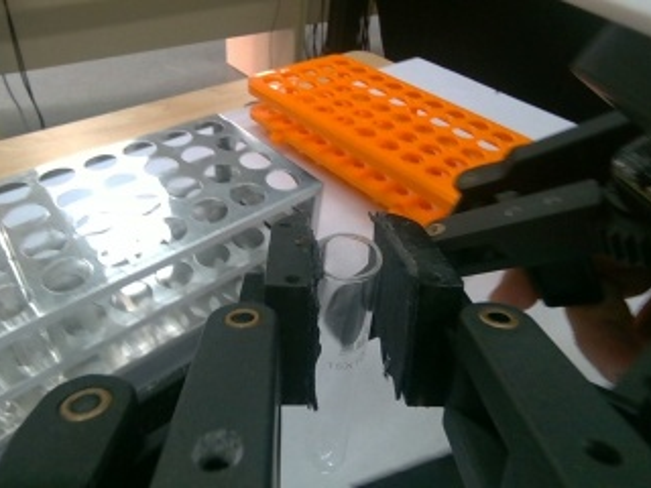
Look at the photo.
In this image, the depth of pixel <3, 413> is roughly 18.0cm.
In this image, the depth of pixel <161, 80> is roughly 199.9cm.
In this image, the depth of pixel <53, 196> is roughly 20.8cm.
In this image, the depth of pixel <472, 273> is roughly 14.1cm.
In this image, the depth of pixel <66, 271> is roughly 17.6cm.
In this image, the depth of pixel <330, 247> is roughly 10.5cm.
